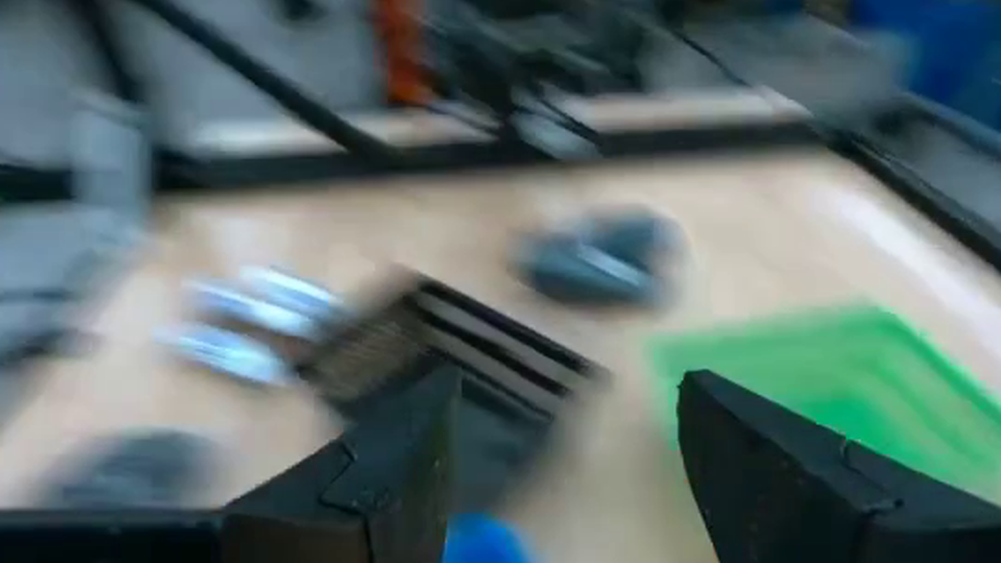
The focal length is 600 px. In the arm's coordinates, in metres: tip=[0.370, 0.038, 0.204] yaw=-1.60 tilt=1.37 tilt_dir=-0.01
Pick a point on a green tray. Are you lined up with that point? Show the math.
Green tray: at (841, 364)
Where the gripper would land if lowered vertically: below the picture
Error right in the picture ~ 0.172 m
Error up in the picture ~ 0.190 m
Picture right, in the arm's axes = (cos(yaw), sin(yaw)) = (cos(-1.60), sin(-1.60)) = (-0.029, -1.000)
Picture up, in the arm's axes = (-sin(yaw), cos(yaw)) = (1.000, -0.029)
Move = error right * picture right + error up * picture up = 0.172 * (-0.029, -1.000) + 0.190 * (1.000, -0.029) = (0.185, -0.178) m
Target = tip + move = (0.370, 0.038) + (0.185, -0.178) = (0.555, -0.140) m
Distance to move = sqrt(0.185**2 + (-0.178)**2) = 0.257 m
Lined up (within 0.02 m)? 0.257 >= 0.02, so no
